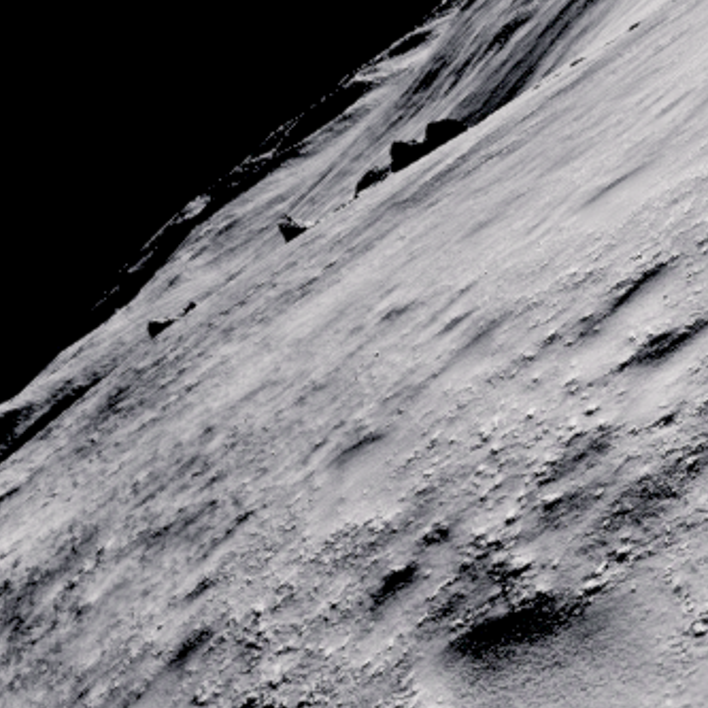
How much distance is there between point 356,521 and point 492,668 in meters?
2.65

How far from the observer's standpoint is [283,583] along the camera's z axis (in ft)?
19.9

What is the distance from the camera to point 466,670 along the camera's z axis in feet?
11.1

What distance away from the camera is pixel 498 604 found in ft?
11.7

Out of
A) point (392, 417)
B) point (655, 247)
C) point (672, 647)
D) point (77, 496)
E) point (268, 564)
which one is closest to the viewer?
point (672, 647)

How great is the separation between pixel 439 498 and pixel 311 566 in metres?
1.51

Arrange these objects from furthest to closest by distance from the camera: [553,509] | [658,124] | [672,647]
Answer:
[658,124] → [553,509] → [672,647]

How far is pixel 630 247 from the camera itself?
223 inches

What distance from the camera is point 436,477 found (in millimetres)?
5227

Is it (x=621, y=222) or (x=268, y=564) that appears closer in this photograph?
(x=621, y=222)

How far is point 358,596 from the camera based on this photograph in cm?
486

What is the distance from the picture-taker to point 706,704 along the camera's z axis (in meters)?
2.21

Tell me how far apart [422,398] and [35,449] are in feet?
179

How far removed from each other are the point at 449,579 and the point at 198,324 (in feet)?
125

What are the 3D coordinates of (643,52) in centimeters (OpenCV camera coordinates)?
(667, -695, 1457)

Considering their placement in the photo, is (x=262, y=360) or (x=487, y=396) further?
(x=262, y=360)

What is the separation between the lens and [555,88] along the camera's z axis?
20.6 metres

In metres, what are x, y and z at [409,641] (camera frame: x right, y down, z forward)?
(0.34, 1.61, 4.00)

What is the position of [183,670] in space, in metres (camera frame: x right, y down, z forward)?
(-1.46, 2.77, 6.44)

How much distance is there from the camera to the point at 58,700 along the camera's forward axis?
9024 mm

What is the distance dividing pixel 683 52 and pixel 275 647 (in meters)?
11.4

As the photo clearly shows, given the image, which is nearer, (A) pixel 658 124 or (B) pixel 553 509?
(B) pixel 553 509

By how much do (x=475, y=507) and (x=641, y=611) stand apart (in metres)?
1.77
